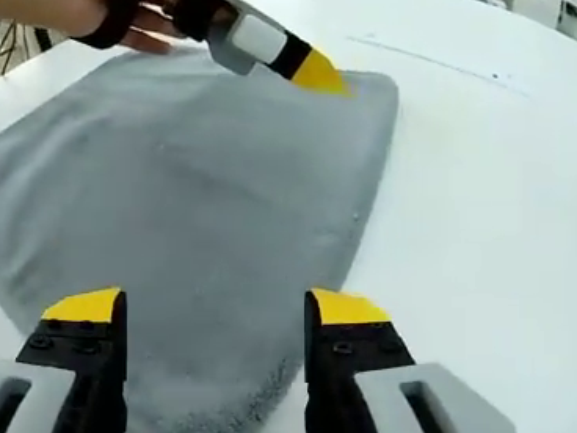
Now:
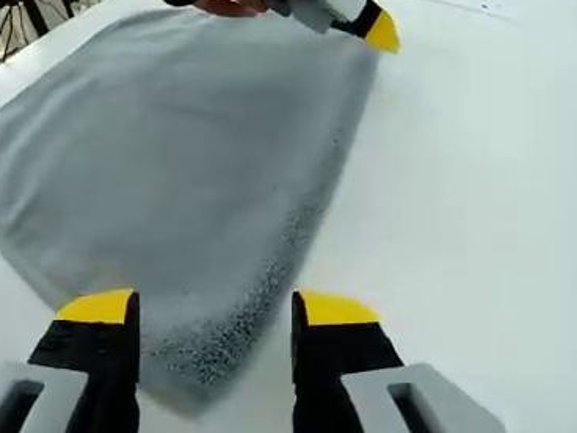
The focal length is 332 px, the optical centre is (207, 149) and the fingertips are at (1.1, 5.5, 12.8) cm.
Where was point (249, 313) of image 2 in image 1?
[260, 402]
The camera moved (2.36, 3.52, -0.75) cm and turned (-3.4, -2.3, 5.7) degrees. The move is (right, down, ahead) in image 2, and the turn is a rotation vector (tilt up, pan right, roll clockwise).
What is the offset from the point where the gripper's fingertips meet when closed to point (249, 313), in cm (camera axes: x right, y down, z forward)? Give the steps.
Same point in image 1: (260, 402)
Lens distortion: too large to triangulate
Depth: about 13.7 cm
Right of the camera: about 1.9 cm
Down from the camera: about 7.5 cm
From the fingertips = (right, down, depth) - fingertips = (1.9, 7.5, 13.7) - (1.1, 5.5, 12.8) = (0.8, 2.0, 0.9) cm
If I closed now, would that point be between the fingertips? no
